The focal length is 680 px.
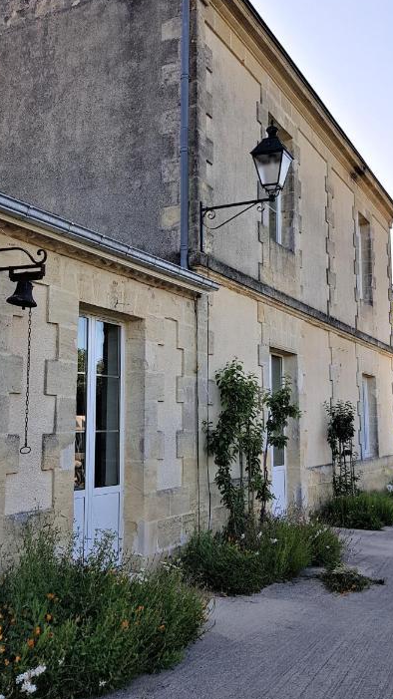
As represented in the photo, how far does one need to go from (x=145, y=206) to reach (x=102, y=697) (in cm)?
469

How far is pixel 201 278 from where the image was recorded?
627 centimetres

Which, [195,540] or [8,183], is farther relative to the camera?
[8,183]

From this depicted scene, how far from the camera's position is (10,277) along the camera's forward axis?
4.29 metres

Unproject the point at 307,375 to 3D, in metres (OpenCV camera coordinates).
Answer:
(1.57, 0.37, 9.67)

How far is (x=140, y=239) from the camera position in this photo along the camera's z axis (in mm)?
6838

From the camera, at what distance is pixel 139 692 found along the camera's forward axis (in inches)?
139

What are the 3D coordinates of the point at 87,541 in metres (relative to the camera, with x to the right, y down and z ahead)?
(-0.83, 1.47, 5.22)

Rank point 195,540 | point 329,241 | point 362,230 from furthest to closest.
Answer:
point 362,230, point 329,241, point 195,540

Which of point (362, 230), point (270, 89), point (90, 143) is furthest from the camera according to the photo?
point (362, 230)

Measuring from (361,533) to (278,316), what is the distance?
3.02 m

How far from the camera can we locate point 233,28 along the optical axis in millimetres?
7826

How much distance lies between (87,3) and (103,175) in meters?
2.17

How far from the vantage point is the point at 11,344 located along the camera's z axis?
4.36 m

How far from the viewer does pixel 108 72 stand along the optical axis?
24.3 ft

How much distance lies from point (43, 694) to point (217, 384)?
155 inches

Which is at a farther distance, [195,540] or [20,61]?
[20,61]

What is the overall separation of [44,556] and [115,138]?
467 cm

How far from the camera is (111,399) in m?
5.69

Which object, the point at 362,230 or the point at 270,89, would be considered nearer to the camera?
the point at 270,89

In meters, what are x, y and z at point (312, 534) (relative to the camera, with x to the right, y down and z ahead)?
(1.14, 1.82, 6.75)

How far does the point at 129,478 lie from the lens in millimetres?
5693

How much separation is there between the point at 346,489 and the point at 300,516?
2104mm
